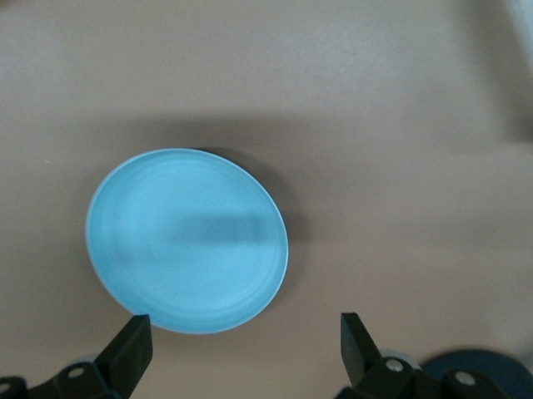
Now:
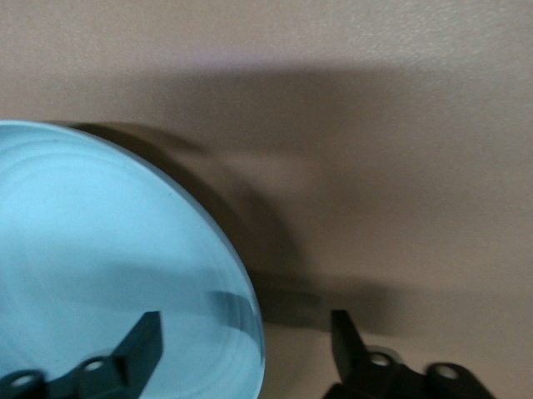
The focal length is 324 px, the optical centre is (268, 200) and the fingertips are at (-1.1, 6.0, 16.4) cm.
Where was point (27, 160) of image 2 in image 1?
[160, 167]
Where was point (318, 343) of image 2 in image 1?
[309, 249]
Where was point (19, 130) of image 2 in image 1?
[163, 152]
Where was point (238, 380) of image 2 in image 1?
[271, 274]
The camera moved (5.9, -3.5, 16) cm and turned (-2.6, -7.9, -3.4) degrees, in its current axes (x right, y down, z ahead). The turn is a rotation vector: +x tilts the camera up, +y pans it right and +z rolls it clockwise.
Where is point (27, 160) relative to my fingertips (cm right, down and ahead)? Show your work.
In image 1: (160, 167)
Lens distortion: small
With the camera's turn undone = (160, 167) rotated by (2.6, 7.9, 3.4) degrees = (210, 149)
Disparity in x = 210 - 27 = 183 px
Pixels from centre = 210 - 268 = -58 px
Depth = (focal length × move right - pixels from centre × move ahead) / disparity = (324 × 5.9 - (-58) × 16) / 183 = (1911.6 - (-928)) / 183 = 2839.6 / 183 = 15.5 cm
Right of the camera ≈ -11.7 cm
Down from the camera ≈ -1.9 cm
From the fingertips = (right, down, depth) - fingertips = (-11.7, -1.9, 15.5) - (-1.1, 6.0, 16.4) = (-10.6, -7.9, -0.9) cm
Between the fingers? no
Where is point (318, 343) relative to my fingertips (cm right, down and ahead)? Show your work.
In image 1: (309, 249)
Lens distortion: small
With the camera's turn undone = (309, 249) rotated by (2.6, 7.9, 3.4) degrees = (352, 239)
Disparity in y = 239 - 343 = -104 px
Pixels from centre = 239 - 200 = 39 px
Depth = (focal length × move down - pixels from centre × move ahead) / disparity = (324 × (-3.5) - 39 × 16) / (-104) = (-1134 - 624) / (-104) = -1758 / (-104) = 16.9 cm
Right of the camera = (x - centre x) × depth / focal length = (318 - 268) × 16.9 / 324 = 2.6 cm
Down from the camera = (y - centre y) × depth / focal length = (343 - 200) × 16.9 / 324 = 7.5 cm
From the fingertips = (right, down, depth) - fingertips = (2.6, 7.5, 16.9) - (-1.1, 6.0, 16.4) = (3.7, 1.5, 0.5) cm
Between the fingers? maybe
